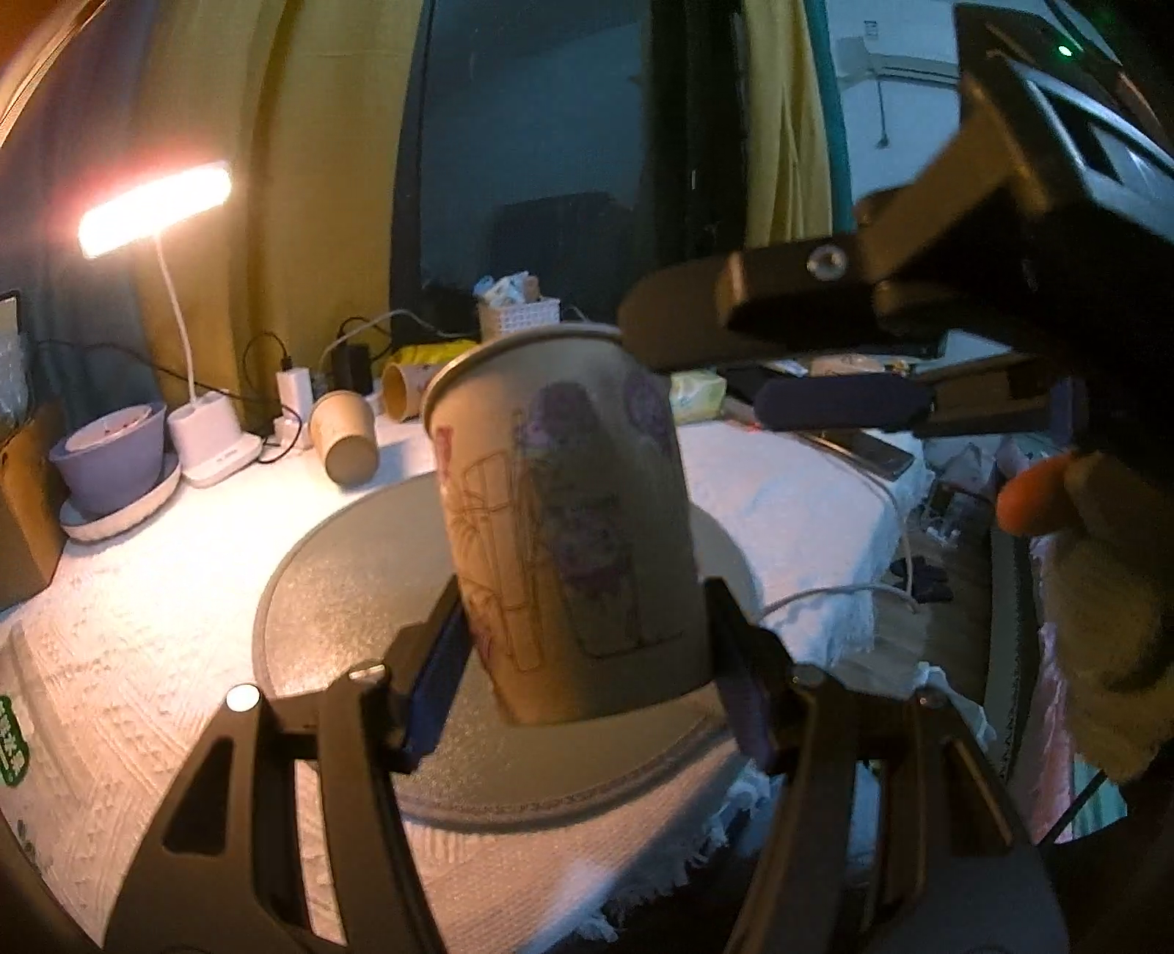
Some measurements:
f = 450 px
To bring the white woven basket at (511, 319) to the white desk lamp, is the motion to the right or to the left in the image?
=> Left
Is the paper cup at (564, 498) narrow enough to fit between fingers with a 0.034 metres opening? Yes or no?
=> No
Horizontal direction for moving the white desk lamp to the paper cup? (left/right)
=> Right
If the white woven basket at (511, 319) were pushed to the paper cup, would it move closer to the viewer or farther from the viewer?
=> Closer
